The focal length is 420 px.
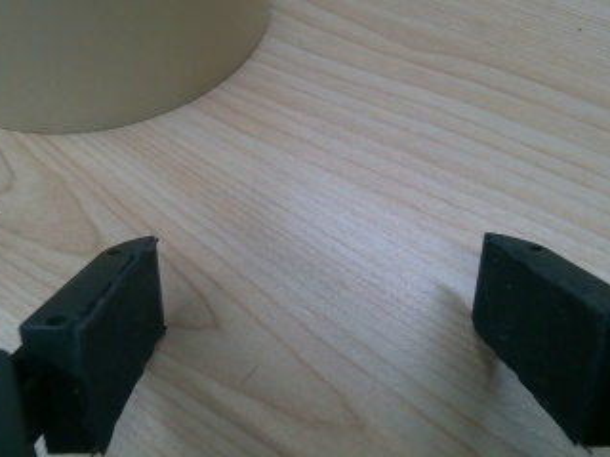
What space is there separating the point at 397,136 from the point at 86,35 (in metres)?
0.092

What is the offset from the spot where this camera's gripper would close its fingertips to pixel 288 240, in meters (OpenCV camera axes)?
(-0.007, -0.003, 0.000)

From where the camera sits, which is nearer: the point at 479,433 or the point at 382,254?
the point at 479,433

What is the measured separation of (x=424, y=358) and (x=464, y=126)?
77 mm

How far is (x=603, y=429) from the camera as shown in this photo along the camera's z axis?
2.49 inches

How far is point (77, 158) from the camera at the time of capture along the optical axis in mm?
123

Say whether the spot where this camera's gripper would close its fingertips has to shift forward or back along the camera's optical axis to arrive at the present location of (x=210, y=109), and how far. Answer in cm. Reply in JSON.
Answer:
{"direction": "forward", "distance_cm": 2.2}

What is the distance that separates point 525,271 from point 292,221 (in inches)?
2.35

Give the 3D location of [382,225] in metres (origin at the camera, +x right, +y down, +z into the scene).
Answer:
(0.021, -0.001, 0.117)

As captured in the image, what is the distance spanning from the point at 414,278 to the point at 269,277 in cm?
3.8

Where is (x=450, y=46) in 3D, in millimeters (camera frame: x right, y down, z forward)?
(54, -67, 155)

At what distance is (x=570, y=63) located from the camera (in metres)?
0.153

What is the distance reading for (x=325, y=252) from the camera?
0.112m

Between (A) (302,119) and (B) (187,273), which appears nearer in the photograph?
(B) (187,273)

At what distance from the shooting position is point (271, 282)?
0.350 feet

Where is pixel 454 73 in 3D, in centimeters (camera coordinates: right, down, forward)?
(5.2, -5.5, 14.8)

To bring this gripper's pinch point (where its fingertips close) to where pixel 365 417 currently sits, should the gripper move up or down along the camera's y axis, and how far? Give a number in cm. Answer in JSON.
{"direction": "down", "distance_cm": 3.6}

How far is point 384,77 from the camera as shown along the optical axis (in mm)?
146

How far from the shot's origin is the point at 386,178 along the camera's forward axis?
12.5cm

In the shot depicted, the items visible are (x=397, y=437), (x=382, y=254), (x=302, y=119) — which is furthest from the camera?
(x=302, y=119)

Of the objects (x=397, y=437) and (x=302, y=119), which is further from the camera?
(x=302, y=119)

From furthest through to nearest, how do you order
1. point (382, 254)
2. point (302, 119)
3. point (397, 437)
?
1. point (302, 119)
2. point (382, 254)
3. point (397, 437)

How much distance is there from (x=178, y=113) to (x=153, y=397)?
0.087 m

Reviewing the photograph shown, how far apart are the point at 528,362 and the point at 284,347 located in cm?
5.1

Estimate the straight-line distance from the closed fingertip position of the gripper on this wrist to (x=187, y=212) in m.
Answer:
0.038

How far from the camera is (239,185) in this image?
121 mm

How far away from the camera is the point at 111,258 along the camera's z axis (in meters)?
0.075
